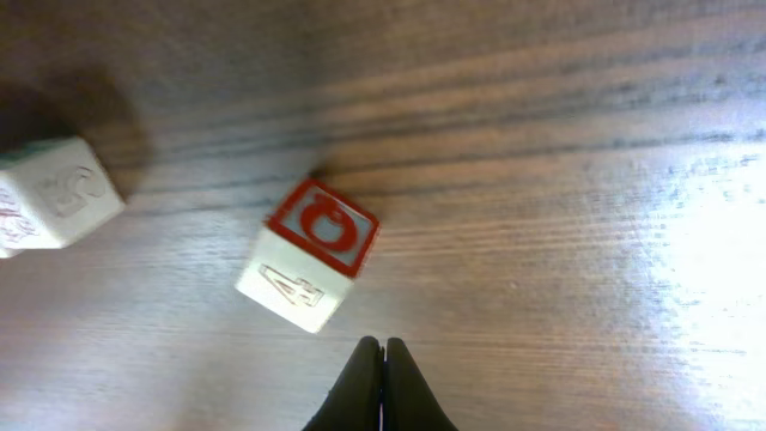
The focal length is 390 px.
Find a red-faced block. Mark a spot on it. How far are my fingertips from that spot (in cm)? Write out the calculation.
Where the fingertips would meet: pixel (378, 356), depth ≈ 9.5 cm
Red-faced block: pixel (317, 235), depth ≈ 11.3 cm
Ahead = object depth − fingertip depth = 11.3 − 9.5 = 1.8 cm
Right of the fingertips ≈ -1.8 cm
Down from the fingertips ≈ -2.9 cm
Total distance = √(ahead² + right² + down²) = √(1.8² + (-1.8)² + (-2.9)²) = 3.9 cm
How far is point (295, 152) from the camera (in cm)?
12.3
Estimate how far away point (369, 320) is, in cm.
15.7
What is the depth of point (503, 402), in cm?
16.3
